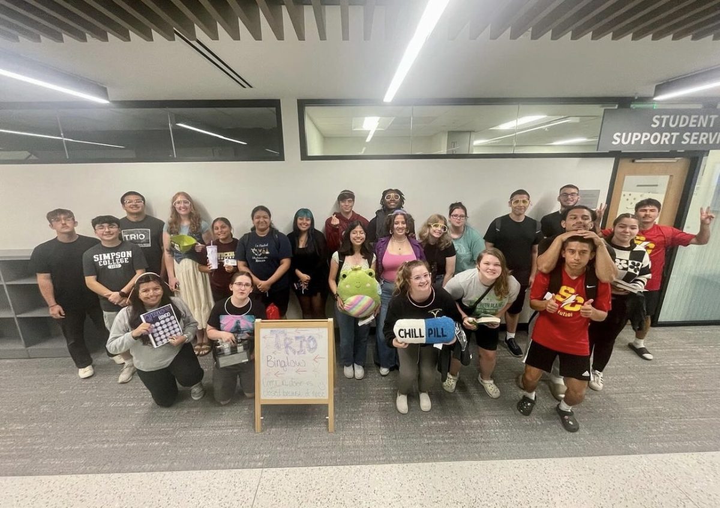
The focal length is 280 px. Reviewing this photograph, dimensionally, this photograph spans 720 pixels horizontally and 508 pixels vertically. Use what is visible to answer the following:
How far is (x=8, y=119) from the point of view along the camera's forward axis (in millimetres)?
2984

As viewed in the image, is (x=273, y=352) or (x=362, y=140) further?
(x=362, y=140)

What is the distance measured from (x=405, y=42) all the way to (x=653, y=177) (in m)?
3.47

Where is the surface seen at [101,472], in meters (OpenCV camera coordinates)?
(-1.70, 1.43, 1.80)

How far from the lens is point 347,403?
7.74ft

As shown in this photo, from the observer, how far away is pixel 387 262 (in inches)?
96.2

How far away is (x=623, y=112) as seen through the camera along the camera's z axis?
2.44m

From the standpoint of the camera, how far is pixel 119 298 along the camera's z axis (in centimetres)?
251

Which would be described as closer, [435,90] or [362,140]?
[435,90]

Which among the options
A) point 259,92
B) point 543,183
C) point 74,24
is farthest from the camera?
point 543,183

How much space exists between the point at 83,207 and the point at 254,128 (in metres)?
2.11

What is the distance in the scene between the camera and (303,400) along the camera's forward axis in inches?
82.5

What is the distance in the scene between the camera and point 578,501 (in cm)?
161

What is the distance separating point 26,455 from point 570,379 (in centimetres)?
395

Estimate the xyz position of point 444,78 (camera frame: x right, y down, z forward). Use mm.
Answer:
(747, -1547, 2422)

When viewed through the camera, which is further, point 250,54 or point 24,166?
point 24,166

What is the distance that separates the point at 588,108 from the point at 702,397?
10.6ft

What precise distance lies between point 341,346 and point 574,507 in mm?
1866

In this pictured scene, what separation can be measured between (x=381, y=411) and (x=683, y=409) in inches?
97.2

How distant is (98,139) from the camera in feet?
9.91

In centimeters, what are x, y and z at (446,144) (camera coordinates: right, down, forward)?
(107, -135, 340)

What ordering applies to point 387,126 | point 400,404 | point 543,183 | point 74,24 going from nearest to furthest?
point 74,24, point 400,404, point 543,183, point 387,126

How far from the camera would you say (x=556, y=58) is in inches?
82.2
